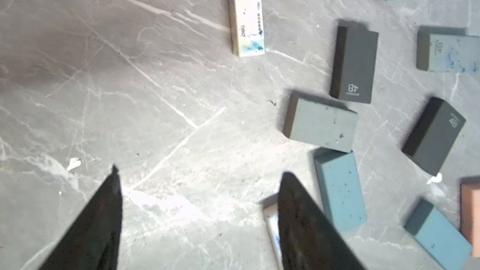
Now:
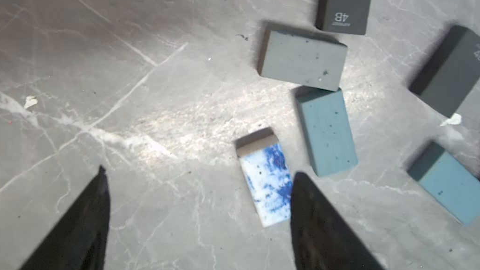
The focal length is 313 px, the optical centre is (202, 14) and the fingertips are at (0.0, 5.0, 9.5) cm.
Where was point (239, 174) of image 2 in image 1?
[265, 235]
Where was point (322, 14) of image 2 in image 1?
[338, 84]
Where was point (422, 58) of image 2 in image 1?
[410, 123]
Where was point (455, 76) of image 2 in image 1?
[437, 140]
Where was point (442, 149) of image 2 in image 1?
[431, 205]
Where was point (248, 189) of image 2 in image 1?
[273, 250]
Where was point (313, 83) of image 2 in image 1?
[331, 145]
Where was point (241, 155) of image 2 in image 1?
[268, 215]
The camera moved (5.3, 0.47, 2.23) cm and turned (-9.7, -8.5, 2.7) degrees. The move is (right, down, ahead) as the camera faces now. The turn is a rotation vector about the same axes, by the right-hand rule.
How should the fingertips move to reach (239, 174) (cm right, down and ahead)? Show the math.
Same point in image 1: (265, 235)
Lens distortion: small
With the camera's turn undone = (265, 235) rotated by (9.7, 8.5, -2.7) degrees = (315, 167)
Parallax in x = 315 − 239 = 76 px
Pixels from centre = 315 − 202 = 113 px
Depth = (focal length × move right − pixels from centre × move ahead) ÷ parallax = (313 × 5.3 − 113 × 2.23) ÷ 76 = (1658.9 − 251.99) ÷ 76 = 1406.91 ÷ 76 = 18.5 cm
Right of the camera ≈ 2.2 cm
Down from the camera ≈ 9.0 cm
From the fingertips = (right, down, depth) − fingertips = (2.2, 9.0, 18.5) − (0.0, 5.0, 9.5) = (2.2, 4.0, 9.0) cm
Between the fingers? no
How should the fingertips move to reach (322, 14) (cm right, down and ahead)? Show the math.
Same point in image 1: (338, 84)
Lens distortion: small
With the camera's turn undone = (338, 84) rotated by (9.7, 8.5, -2.7) degrees = (396, 25)
Parallax in x = 396 − 322 = 74 px
Pixels from centre = 396 − 202 = 194 px
Depth = (focal length × move right − pixels from centre × move ahead) ÷ parallax = (313 × 5.3 − 194 × 2.23) ÷ 74 = (1658.9 − 432.62) ÷ 74 = 1226.28 ÷ 74 = 16.6 cm
Right of the camera = (x − centre x) × depth ÷ focal length = (322 − 202) × 16.6 ÷ 313 = 6.4 cm
Down from the camera = (y − centre y) × depth ÷ focal length = (14 − 14) × 16.6 ÷ 313 = 0.0 cm
From the fingertips = (right, down, depth) − fingertips = (6.4, 0.0, 16.6) − (0.0, 5.0, 9.5) = (6.4, -5.0, 7.1) cm
Between the fingers? no
